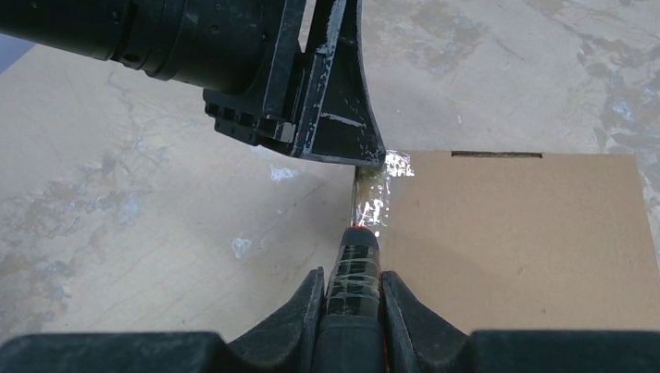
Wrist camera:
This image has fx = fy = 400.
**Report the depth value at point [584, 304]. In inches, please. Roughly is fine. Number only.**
8

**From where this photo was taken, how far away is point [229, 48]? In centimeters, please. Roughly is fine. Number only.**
18

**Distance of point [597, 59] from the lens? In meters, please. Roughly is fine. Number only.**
0.35

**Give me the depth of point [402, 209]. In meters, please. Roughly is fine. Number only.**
0.26

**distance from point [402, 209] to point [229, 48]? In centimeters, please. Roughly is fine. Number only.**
14

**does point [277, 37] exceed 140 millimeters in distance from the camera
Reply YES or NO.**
YES

